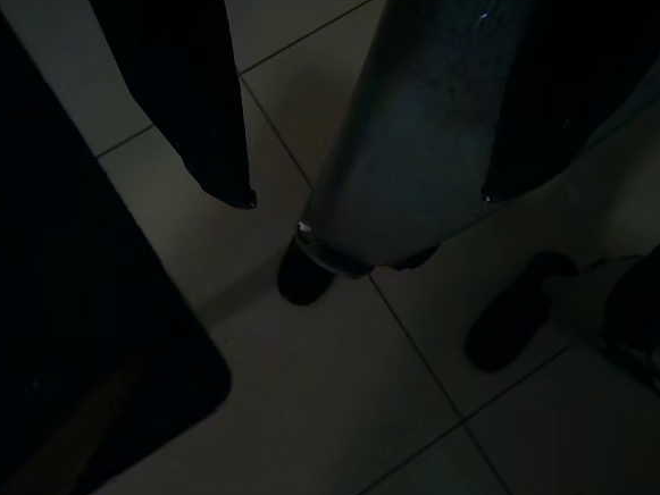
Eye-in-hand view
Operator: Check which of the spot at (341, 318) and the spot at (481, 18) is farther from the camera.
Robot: spot at (341, 318)
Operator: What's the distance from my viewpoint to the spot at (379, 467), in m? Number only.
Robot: 0.567
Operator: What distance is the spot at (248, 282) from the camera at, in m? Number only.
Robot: 0.584
